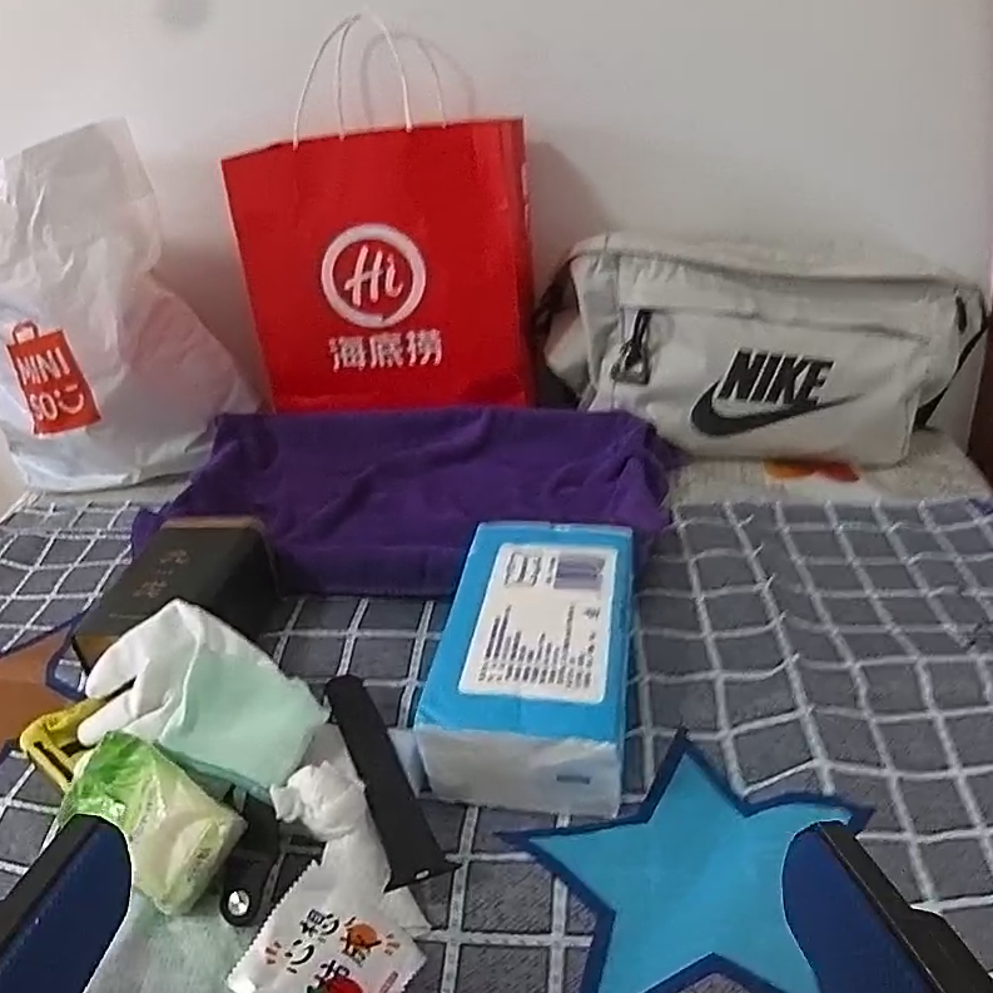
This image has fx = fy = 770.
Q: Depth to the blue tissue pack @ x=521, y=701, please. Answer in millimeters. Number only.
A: 330
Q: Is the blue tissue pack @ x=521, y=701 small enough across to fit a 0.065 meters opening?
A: no
